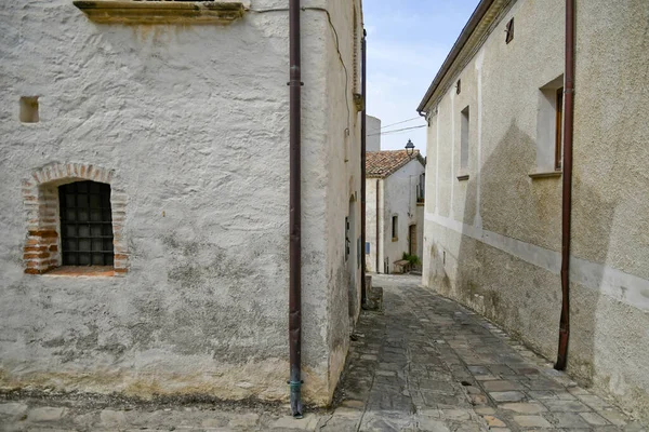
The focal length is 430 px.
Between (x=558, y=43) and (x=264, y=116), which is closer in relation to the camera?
(x=264, y=116)

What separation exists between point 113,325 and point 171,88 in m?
2.29

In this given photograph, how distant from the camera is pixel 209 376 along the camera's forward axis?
3.98 metres

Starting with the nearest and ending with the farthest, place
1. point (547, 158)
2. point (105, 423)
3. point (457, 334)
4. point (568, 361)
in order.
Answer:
point (105, 423)
point (568, 361)
point (547, 158)
point (457, 334)

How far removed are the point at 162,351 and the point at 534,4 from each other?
20.8 feet

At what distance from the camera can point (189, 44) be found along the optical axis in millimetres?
3914

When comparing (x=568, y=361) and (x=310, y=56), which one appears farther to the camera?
(x=568, y=361)

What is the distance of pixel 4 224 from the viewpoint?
4078 millimetres

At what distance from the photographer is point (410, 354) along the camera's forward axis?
5.60 m

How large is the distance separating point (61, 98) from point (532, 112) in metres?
5.66

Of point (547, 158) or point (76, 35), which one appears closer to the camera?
point (76, 35)

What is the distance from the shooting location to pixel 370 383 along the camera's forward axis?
4543mm

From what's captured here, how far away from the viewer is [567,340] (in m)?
4.87

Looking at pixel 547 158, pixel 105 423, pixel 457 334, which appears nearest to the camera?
pixel 105 423

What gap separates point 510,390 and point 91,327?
4219 mm

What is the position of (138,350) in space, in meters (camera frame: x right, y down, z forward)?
(-1.74, 1.27, 4.02)

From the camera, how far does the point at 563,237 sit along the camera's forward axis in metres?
4.90

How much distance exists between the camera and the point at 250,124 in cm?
388

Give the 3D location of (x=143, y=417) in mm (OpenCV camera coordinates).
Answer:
(-1612, 1795, 3807)

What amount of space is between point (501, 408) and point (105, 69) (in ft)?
15.9

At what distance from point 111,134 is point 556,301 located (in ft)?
17.2

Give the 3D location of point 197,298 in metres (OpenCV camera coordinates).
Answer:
(-1.18, 0.77, 3.98)

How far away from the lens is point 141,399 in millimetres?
4020
